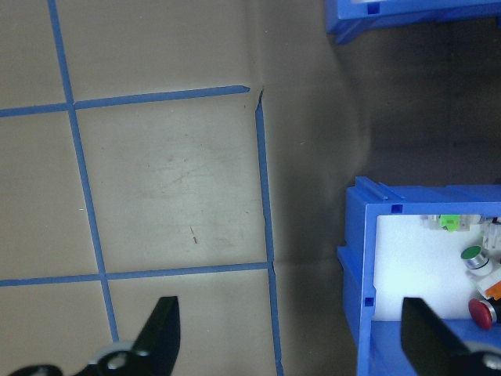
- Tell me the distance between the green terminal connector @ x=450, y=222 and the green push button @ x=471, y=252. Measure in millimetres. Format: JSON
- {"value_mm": 53}
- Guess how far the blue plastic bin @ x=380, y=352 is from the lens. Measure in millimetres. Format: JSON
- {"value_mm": 424}
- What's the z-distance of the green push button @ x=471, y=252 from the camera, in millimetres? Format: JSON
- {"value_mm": 462}
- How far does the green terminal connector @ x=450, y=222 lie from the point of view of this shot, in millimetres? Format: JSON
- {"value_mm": 451}
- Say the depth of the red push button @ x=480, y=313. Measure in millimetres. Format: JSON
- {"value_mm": 458}
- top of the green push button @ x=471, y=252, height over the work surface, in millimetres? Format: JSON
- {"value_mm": 32}
